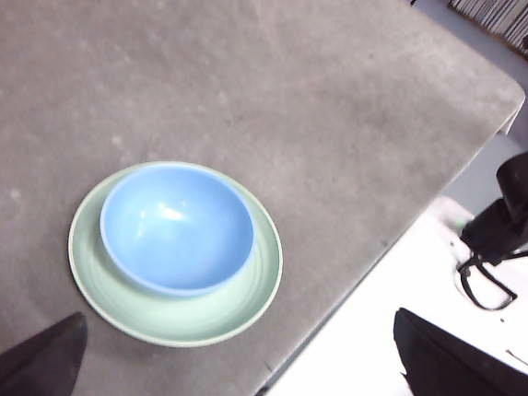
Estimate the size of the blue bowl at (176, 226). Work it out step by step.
Physical span ≈ 13.7 cm
Edge pixels: (132, 173), (221, 284)
Span in the image = √((221 - 132)² + (284 - 173)²) = 142 px
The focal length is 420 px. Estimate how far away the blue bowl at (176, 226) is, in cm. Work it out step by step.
Distance from the camera = focal length · physical span / span in the image = 420 · 13.7 / 142 = 40.5 cm
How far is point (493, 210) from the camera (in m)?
0.496
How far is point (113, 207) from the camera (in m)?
0.387
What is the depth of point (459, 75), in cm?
80.7
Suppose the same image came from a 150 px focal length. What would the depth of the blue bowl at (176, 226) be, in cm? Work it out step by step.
Distance from the camera = focal length · physical span / span in the image = 150 · 13.7 / 142 = 14.5 cm
